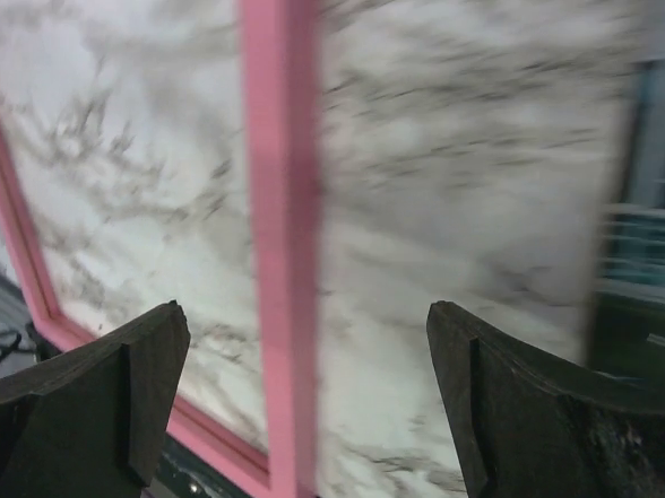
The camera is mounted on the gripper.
Which of pixel x=486, y=433 or pixel x=176, y=89 is the shorter distance from the camera?
Pixel x=486, y=433
Which of pixel x=658, y=221 or pixel x=84, y=412 is the shorter distance from the camera?
Pixel x=84, y=412
Which of pixel x=288, y=245 or pixel x=191, y=236 is the shorter distance from the camera?
Pixel x=288, y=245
Tell me how far into the scene pixel x=225, y=34 sits, measured from the camera.
Approx. 18.3 cm
If you stretched a string from pixel x=658, y=221 straight to pixel x=486, y=433, how long would it be?
Approx. 7.3 cm
